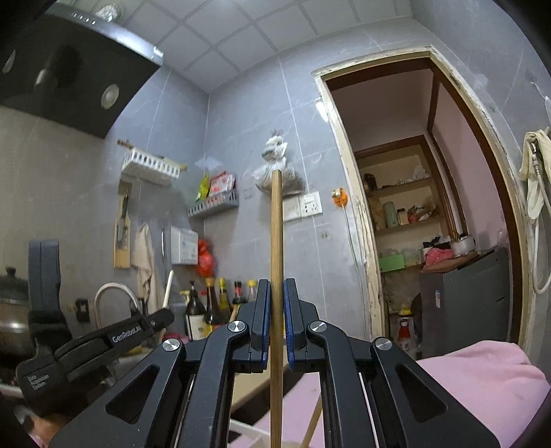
Find which of the spot at pixel (330, 108) and the spot at pixel (111, 139) lies farther from the camera. Reply in plain English.
=> Checking the spot at pixel (330, 108) against the spot at pixel (111, 139), the farther from the camera turns out to be the spot at pixel (330, 108).
Where in the image do you see the doorway, and how far from the camera (in centimetres)?
=> (430, 207), 160.8 centimetres
